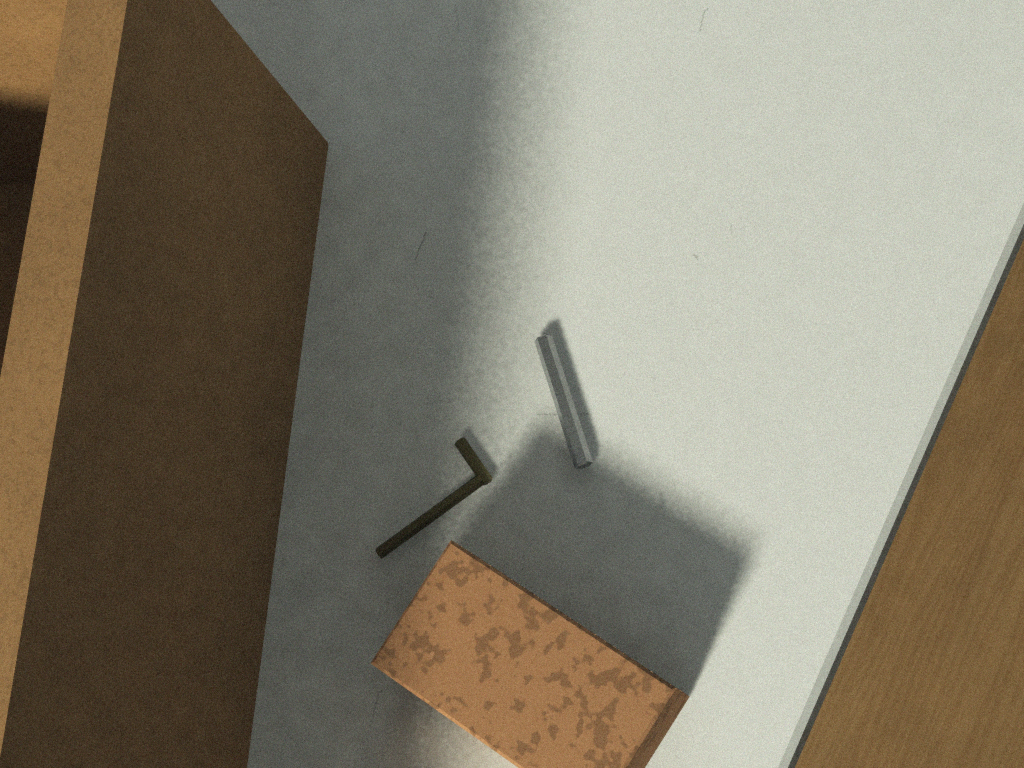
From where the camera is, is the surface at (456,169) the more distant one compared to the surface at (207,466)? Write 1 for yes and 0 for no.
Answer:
1
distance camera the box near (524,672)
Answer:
36.6 cm.
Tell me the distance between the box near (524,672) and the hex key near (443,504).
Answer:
5.9 cm.
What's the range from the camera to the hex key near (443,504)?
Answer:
40.8 cm.
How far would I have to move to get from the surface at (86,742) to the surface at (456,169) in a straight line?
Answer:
18.9 cm.
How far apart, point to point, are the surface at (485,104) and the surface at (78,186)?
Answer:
14.9 cm.
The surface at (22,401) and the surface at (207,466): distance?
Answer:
7.1 cm.
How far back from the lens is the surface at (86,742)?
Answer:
32.3 cm.
